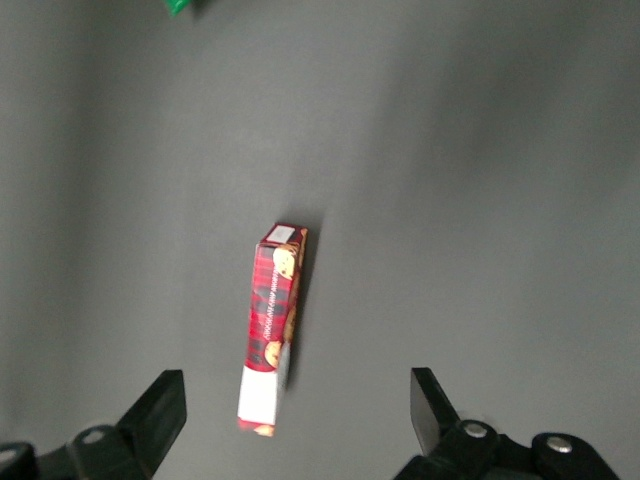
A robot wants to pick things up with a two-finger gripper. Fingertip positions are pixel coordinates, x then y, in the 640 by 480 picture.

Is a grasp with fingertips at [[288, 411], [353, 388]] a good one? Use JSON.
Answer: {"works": false, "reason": "misses"}

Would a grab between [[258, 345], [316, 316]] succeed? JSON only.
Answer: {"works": false, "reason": "finger_hits_object"}

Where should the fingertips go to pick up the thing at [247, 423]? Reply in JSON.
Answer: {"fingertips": [[243, 333], [292, 341]]}

